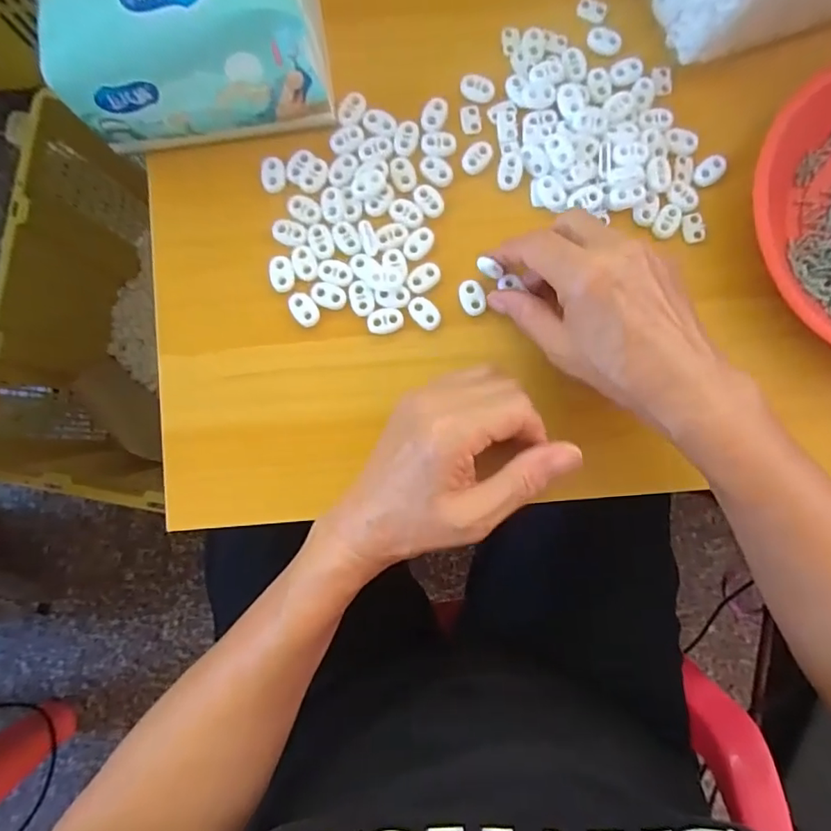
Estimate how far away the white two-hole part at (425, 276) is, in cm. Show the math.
Edge pixels: (409, 289), (438, 267)
Physical size ≈ 2.3 cm
Apparent size = √((438 − 409)² + (289 − 267)²) = 36 px
Focal length ≈ 530 px
Depth = focal length × physical size / apparent size = 530 × 2.3 / 36 = 33.9 cm
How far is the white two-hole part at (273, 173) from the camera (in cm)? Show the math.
Edge pixels: (273, 156), (273, 194)
Physical size ≈ 2.4 cm
Apparent size = 194 − 156 = 38 px
Depth = focal length × physical size / apparent size = 530 × 2.4 / 38 = 33.5 cm
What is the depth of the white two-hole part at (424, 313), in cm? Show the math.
Edge pixels: (410, 300), (437, 327)
Physical size ≈ 2.4 cm
Apparent size = √((437 − 410)² + (327 − 300)²) = 38 px
Depth = focal length × physical size / apparent size = 530 × 2.4 / 38 = 33.5 cm
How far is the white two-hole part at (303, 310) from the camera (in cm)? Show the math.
Edge pixels: (292, 294), (315, 325)
Physical size ≈ 2.5 cm
Apparent size = √((315 − 292)² + (325 − 294)²) = 39 px
Depth = focal length × physical size / apparent size = 530 × 2.5 / 39 = 34.0 cm
